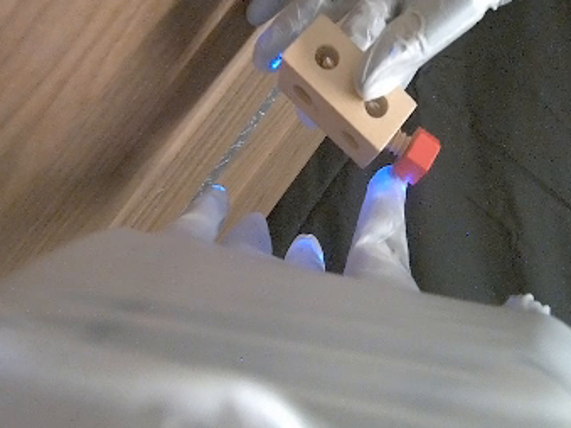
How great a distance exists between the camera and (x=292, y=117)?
43.7 centimetres

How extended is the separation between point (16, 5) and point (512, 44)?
69.1cm

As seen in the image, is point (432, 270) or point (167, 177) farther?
point (432, 270)

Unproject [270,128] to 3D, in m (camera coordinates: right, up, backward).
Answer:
(-0.014, 0.085, -0.404)

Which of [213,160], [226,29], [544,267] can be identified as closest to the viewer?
[226,29]

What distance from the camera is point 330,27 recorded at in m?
0.172

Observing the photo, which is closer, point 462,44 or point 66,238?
point 66,238

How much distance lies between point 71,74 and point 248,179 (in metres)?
0.268

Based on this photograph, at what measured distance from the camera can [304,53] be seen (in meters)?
0.169

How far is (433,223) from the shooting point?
1.893 feet

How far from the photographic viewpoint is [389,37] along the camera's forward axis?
0.156 m

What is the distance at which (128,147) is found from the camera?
24.4 centimetres

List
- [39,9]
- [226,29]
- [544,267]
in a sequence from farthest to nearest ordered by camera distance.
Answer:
[544,267]
[226,29]
[39,9]

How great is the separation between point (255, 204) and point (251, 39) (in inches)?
10.62

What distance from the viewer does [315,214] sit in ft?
1.981

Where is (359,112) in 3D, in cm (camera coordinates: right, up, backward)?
(3.5, 4.3, -16.6)

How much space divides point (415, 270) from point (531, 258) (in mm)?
184

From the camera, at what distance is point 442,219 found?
1.889 feet

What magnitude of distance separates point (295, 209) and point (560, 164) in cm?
43.8

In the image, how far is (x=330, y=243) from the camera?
0.594 m

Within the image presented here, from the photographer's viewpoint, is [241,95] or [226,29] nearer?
[226,29]

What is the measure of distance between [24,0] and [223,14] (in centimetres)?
11.2

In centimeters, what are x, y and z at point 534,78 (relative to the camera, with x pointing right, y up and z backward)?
(42.5, 21.3, -57.9)
